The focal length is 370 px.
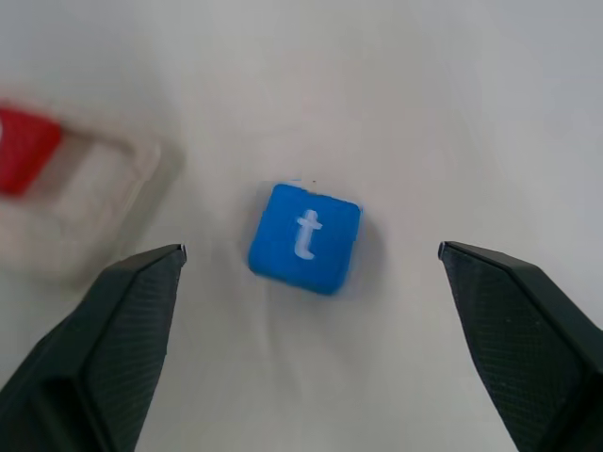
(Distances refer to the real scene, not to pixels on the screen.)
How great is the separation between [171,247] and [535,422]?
8.8cm

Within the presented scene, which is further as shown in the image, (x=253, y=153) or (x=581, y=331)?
(x=253, y=153)

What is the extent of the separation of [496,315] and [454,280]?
0.070ft

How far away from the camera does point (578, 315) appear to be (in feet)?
0.21

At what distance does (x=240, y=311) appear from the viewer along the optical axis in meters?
0.12

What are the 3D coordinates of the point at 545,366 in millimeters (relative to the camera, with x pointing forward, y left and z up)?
(63, -43, -24)

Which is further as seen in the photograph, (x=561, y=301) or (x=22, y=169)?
(x=22, y=169)

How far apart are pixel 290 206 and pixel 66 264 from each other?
0.07 meters

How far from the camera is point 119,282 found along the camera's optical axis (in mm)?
71

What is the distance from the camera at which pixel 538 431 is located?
6.5 centimetres

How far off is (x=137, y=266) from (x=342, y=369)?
73 millimetres

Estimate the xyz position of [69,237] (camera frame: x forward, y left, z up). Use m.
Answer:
(0.120, 0.074, -0.004)

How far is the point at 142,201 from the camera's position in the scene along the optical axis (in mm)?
130

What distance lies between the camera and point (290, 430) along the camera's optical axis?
111 millimetres

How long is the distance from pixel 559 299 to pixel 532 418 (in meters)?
0.02

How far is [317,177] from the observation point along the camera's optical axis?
14.1 centimetres

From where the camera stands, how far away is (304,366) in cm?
11.8

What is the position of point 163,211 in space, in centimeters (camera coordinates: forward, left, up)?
(13.4, 4.8, 0.5)

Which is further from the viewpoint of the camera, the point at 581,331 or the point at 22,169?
the point at 22,169

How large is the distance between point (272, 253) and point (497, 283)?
6.4 cm

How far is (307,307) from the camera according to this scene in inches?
4.90
